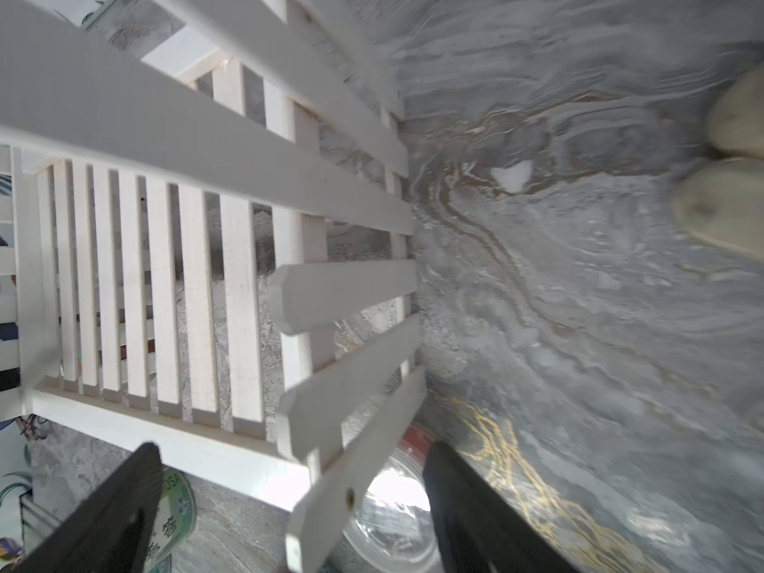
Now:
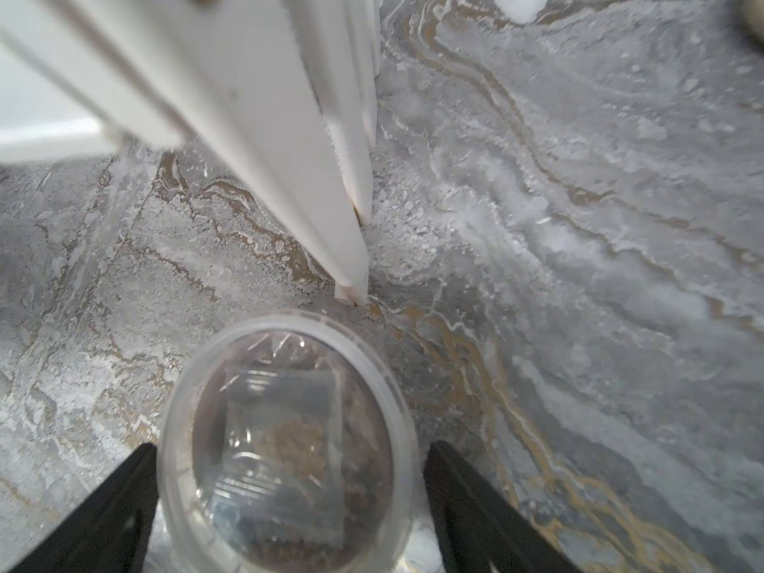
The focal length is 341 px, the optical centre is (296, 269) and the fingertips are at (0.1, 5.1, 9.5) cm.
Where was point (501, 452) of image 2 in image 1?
[516, 483]
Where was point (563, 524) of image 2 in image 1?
[554, 524]
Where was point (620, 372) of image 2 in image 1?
[588, 444]
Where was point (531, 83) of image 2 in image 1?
[522, 242]
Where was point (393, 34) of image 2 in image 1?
[418, 200]
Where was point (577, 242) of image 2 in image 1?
[559, 360]
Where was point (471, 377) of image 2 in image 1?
[495, 441]
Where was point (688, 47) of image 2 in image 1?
[639, 217]
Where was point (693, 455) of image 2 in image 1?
[632, 493]
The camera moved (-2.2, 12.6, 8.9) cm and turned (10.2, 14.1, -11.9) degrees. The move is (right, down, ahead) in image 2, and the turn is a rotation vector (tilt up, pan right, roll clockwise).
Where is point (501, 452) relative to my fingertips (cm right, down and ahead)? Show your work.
Match in image 1: (516, 483)
Lens distortion: small, but non-square pixels can throw off triangulation
Estimated depth ≈ 12.6 cm
Right of the camera ≈ 7.6 cm
Down from the camera ≈ 6.3 cm
From the fingertips = (right, down, depth) − fingertips = (7.6, 6.3, 12.6) − (0.1, 5.1, 9.5) = (7.5, 1.2, 3.1) cm
Would the fingertips close on that exact spot? no
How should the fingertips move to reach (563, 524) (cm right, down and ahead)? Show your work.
Match in image 1: (554, 524)
Lens distortion: small
Corrected for the turn = (554, 524) rotated by (-10.2, -14.1, 11.9) degrees = (409, 633)
Disparity in x = 409 − 563 = -154 px
Pixels from centre = 409 − 296 = 113 px
Depth = (focal length × move right − pixels from centre × move ahead) ÷ disparity = (341 × (-2.2) − 113 × 8.9) ÷ (-154) = (-750.2 − 1005.7) ÷ (-154) = -1755.9 ÷ (-154) = 11.4 cm
Right of the camera ≈ 9.0 cm
Down from the camera ≈ 8.0 cm
From the fingertips = (right, down, depth) − fingertips = (9.0, 8.0, 11.4) − (0.1, 5.1, 9.5) = (8.9, 2.9, 1.9) cm
Would the fingertips close on that exact spot? no
